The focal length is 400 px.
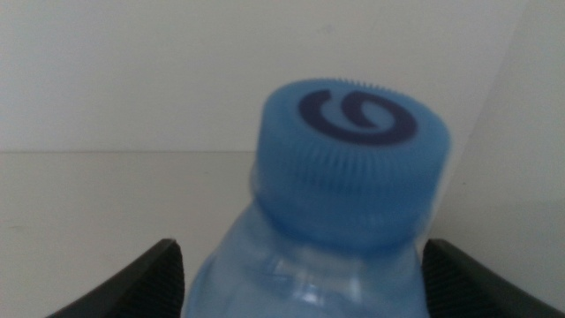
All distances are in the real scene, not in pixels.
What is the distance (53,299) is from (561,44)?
0.358 metres

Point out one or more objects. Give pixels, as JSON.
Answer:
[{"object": "small clear blue-capped water bottle", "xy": [340, 177]}]

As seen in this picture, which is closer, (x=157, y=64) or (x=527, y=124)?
(x=157, y=64)

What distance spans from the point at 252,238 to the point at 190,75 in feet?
0.421

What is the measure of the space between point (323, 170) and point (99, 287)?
0.913 ft

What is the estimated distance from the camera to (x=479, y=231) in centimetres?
37.3

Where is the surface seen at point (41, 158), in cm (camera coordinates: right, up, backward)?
(-18.2, 0.1, -30.3)

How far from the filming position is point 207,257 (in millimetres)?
249

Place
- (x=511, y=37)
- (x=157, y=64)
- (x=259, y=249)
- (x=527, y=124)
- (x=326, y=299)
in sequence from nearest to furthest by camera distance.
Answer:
(x=326, y=299) → (x=259, y=249) → (x=157, y=64) → (x=527, y=124) → (x=511, y=37)

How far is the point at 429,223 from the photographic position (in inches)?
17.22

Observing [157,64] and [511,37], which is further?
[511,37]

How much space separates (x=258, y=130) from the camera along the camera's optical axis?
0.345m

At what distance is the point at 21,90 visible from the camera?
0.916ft

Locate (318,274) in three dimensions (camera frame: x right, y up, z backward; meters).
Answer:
(0.023, -0.075, -0.260)

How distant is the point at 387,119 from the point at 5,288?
0.301 meters

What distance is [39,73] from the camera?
0.901 ft

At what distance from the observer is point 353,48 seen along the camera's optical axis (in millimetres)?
313

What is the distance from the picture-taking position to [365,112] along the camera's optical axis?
0.351m
